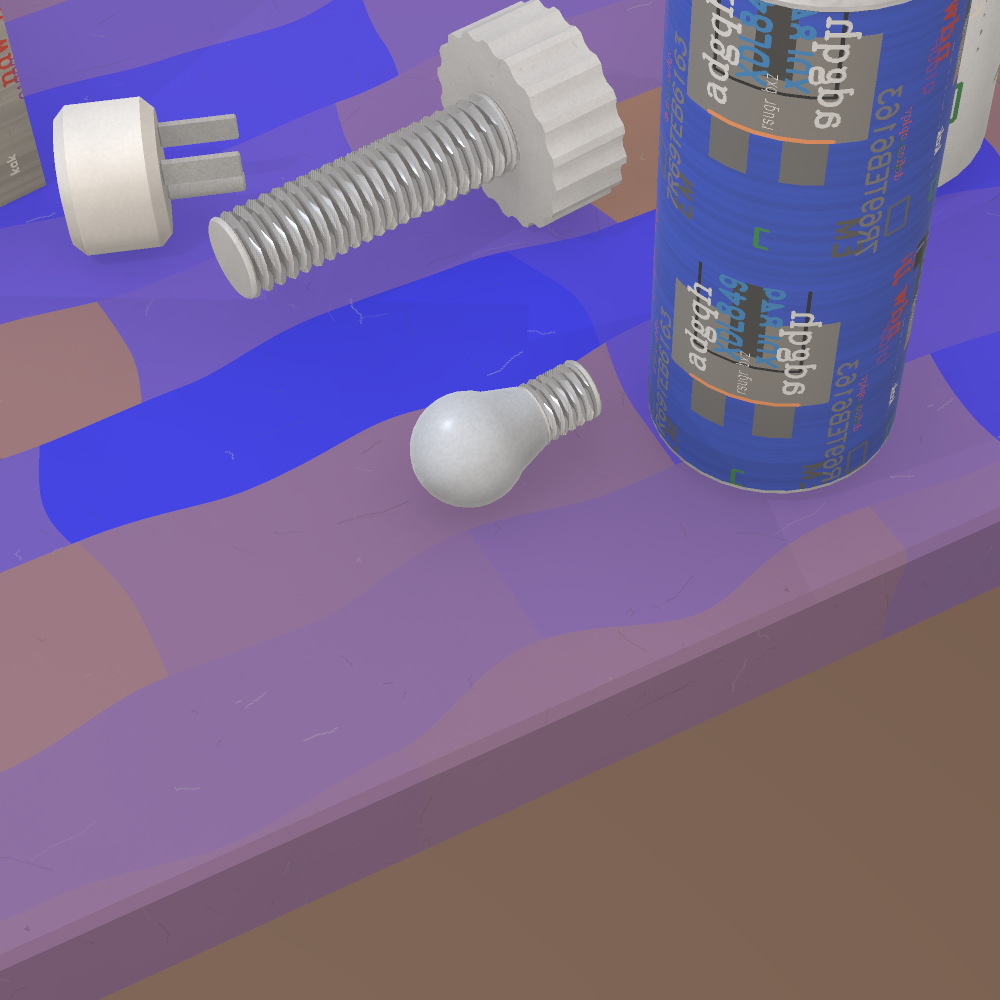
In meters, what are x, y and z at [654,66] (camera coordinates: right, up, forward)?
(0.039, 0.108, 0.535)

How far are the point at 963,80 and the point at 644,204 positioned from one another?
0.258 ft

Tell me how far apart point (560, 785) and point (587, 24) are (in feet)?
0.687

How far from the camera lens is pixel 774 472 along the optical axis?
0.439 meters

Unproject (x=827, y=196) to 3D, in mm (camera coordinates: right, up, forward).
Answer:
(58, 54, 378)

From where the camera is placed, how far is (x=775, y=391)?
42.0 cm

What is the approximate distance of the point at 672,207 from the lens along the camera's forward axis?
0.402m

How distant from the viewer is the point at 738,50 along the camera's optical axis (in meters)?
0.359

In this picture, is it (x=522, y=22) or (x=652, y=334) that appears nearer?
(x=652, y=334)

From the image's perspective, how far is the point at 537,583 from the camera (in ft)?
1.433

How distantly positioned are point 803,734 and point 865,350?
2.462 feet

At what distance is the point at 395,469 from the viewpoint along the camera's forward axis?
1.497 feet

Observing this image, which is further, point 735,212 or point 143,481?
point 143,481

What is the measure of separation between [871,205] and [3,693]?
192 millimetres

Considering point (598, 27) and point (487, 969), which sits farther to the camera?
point (487, 969)

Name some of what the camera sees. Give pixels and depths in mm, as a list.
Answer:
- bolt (487, 131): 477 mm

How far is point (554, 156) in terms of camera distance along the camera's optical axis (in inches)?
18.43

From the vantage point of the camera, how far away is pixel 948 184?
0.506 meters
